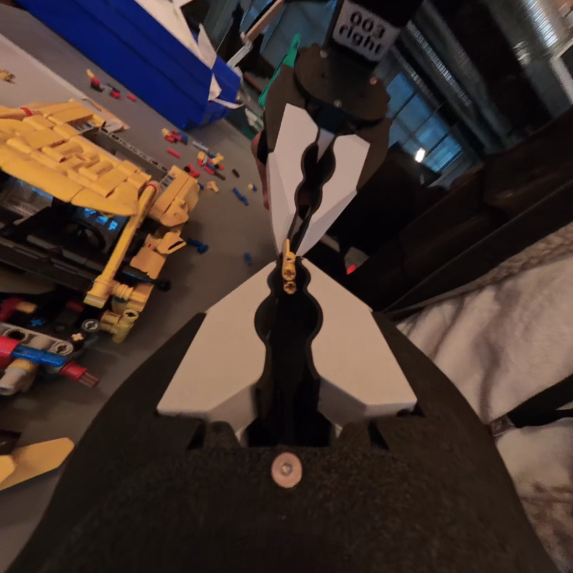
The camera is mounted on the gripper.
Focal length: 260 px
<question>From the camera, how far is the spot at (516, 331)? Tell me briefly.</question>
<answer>I'd estimate 194 millimeters.</answer>
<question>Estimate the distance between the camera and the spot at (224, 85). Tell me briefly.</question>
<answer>About 549 millimeters.</answer>
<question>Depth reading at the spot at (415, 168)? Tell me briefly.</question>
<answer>Estimated at 1159 millimeters.</answer>
